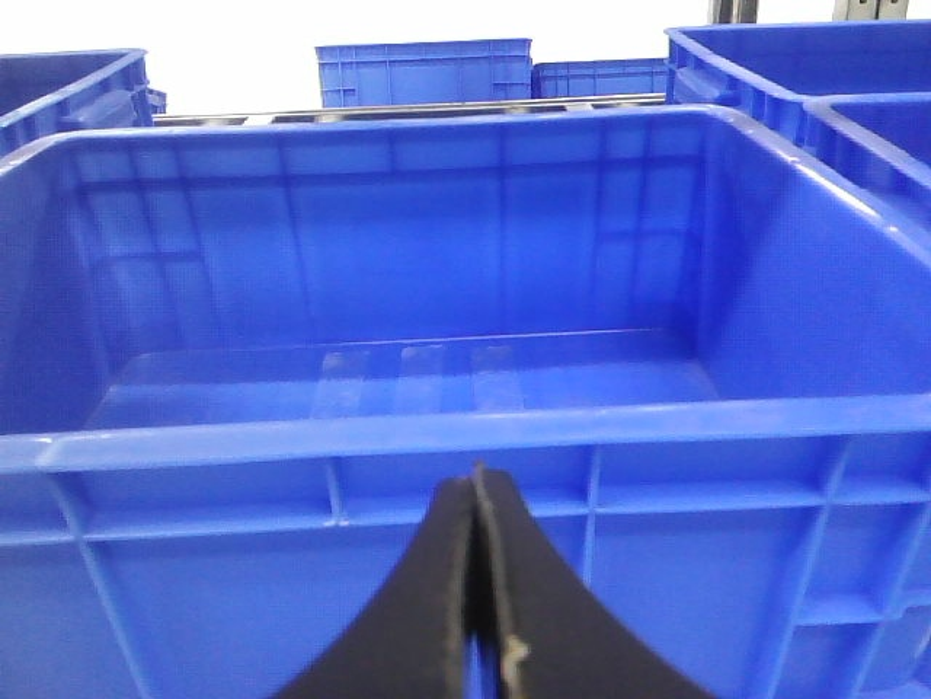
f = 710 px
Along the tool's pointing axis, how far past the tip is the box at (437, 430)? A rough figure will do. Roughly 0.06 metres.
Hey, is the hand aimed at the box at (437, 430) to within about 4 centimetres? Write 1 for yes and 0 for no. 1
